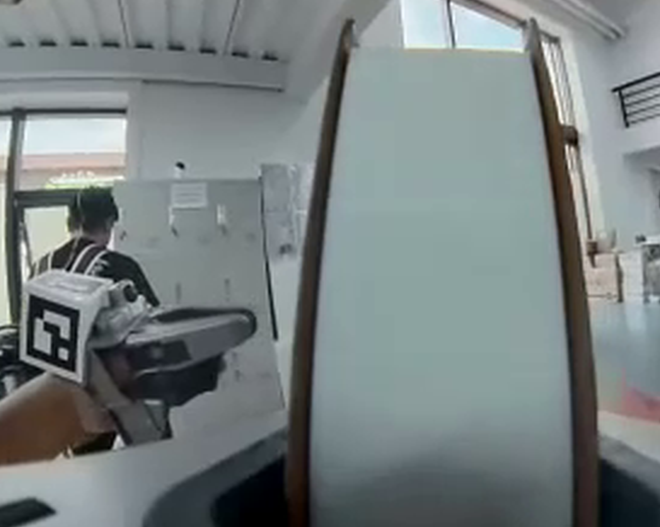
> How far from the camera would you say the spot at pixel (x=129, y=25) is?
2.24 meters
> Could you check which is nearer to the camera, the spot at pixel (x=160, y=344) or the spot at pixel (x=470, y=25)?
the spot at pixel (x=160, y=344)
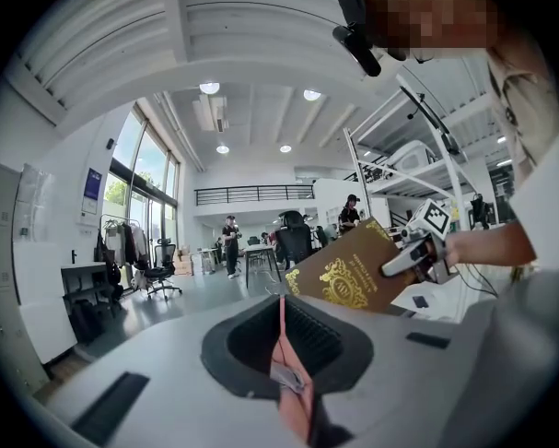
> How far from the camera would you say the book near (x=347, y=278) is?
0.21 meters
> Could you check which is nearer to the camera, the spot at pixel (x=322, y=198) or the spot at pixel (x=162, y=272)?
the spot at pixel (x=162, y=272)
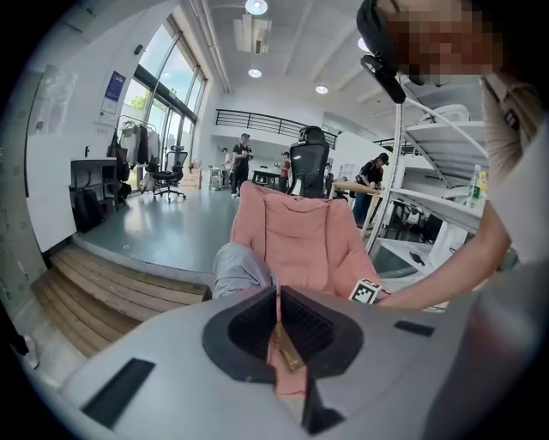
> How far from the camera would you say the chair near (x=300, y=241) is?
0.65 meters
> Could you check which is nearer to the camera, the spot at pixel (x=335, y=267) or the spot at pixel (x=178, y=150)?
the spot at pixel (x=335, y=267)
